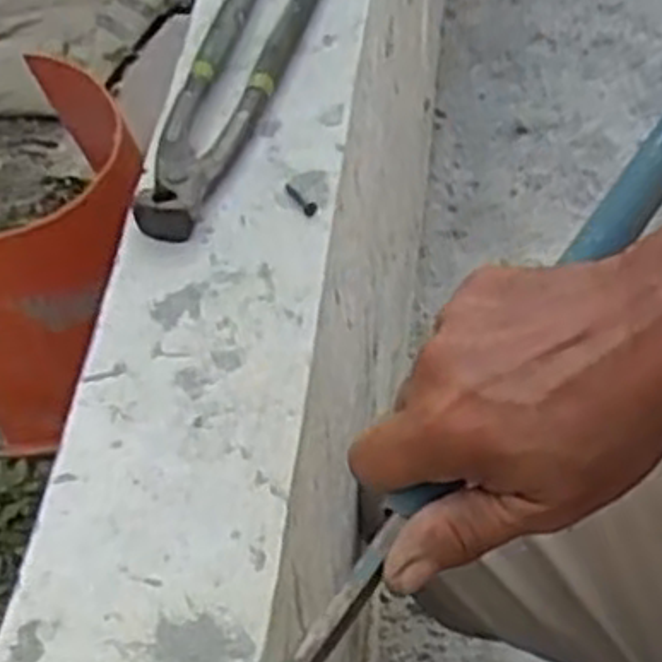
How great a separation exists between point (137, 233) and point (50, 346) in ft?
0.912

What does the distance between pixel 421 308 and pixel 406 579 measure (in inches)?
26.55

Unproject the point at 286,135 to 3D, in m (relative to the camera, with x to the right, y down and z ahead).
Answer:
(-0.021, -0.098, 0.588)

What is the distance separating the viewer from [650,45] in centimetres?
131.0

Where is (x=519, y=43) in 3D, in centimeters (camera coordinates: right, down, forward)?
(22.1, -33.1, 132.3)

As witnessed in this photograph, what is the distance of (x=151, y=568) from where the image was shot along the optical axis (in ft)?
1.405

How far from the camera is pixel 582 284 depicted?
0.396 meters

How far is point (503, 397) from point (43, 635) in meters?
0.190

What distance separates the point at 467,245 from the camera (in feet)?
3.614

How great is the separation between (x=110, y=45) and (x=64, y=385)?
0.400 m

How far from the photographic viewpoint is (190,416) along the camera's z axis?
474 millimetres

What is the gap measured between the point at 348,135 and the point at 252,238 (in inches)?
3.31

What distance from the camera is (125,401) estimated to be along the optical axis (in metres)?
0.481

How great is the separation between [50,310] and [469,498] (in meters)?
0.470

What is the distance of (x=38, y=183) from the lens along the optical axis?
101.3cm

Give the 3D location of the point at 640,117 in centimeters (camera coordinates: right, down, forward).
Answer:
(33.8, -23.2, 122.1)

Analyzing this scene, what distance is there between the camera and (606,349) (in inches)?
14.78

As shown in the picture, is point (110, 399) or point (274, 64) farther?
point (274, 64)

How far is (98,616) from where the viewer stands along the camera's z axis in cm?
41.6
